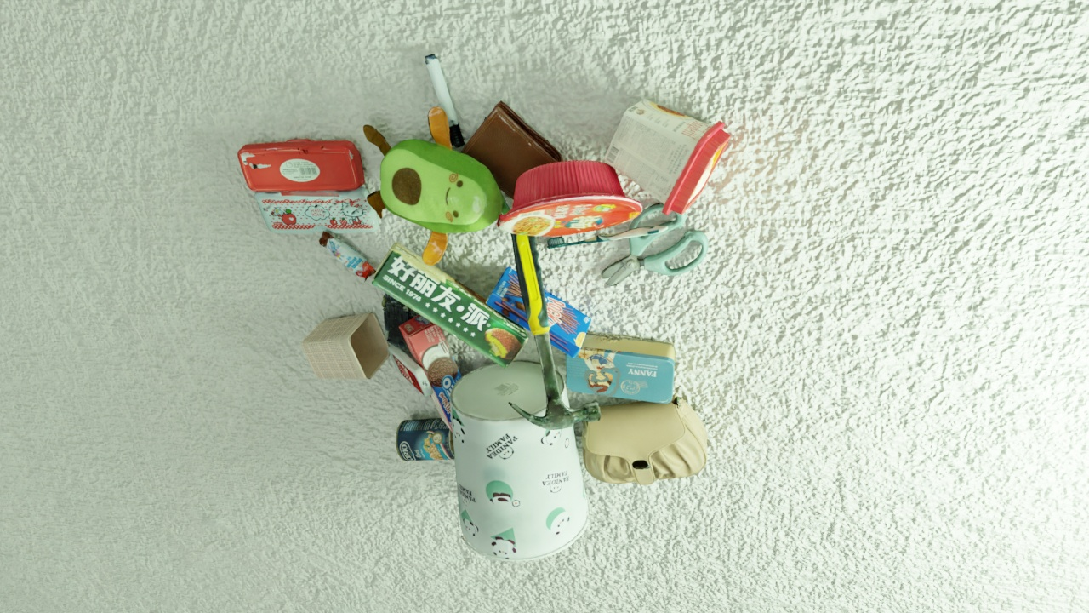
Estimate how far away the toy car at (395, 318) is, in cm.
130.2
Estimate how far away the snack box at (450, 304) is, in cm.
117.8
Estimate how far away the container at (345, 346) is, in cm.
133.2
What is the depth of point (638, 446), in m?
1.21
